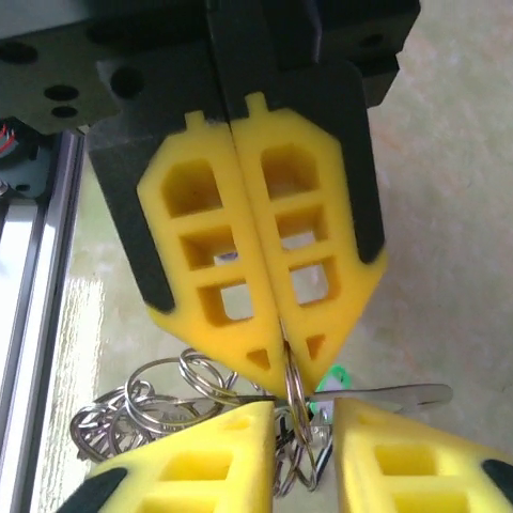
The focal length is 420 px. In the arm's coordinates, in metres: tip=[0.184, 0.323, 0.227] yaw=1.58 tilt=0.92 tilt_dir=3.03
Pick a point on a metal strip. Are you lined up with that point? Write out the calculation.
Metal strip: at (17, 467)
Where the gripper would land, going straight down: (304, 420)
Offset right in the picture ~ -0.150 m
Offset up in the picture ~ -0.006 m
Picture right, in the arm's axes = (cos(yaw), sin(yaw)) = (cos(1.58), sin(1.58)) = (-0.009, 1.000)
Picture up, in the arm's axes = (-sin(yaw), cos(yaw)) = (-1.000, -0.009)
Move = offset right * picture right + offset up * picture up = -0.150 * (-0.009, 1.000) + (-0.006) * (-1.000, -0.009) = (0.007, -0.150) m
Target = tip + move = (0.184, 0.323) + (0.007, -0.150) = (0.191, 0.173) m
Length of the move = sqrt(0.007**2 + (-0.150)**2) = 0.150 m
Lined up (within 0.02 m)? 0.150 >= 0.02, so no
